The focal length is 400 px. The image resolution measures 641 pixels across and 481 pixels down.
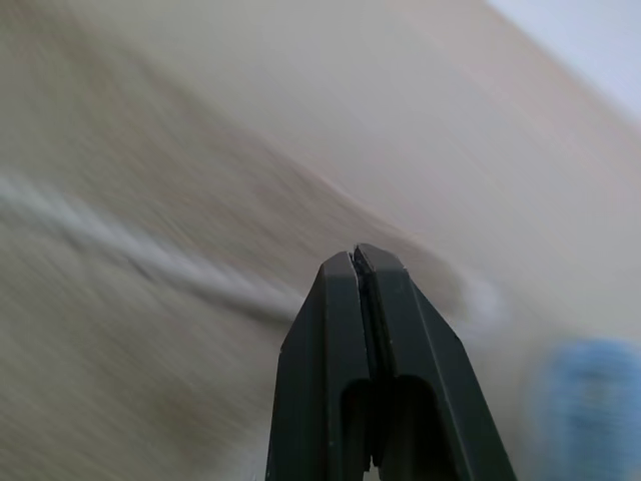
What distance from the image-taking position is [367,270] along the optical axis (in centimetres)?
7.7

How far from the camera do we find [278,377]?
0.060 m

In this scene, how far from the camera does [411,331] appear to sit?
63mm

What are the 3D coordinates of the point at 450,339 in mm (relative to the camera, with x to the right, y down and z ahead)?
(22, 16, 65)

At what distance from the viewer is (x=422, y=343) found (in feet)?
0.203

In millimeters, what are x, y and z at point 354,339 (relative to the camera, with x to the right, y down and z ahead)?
(6, 16, 62)

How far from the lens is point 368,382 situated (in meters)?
0.057

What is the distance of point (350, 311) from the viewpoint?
6.7cm

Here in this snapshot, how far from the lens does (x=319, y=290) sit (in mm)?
73

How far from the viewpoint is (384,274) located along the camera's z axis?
0.073m

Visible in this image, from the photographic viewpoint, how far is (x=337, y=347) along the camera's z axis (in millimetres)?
61
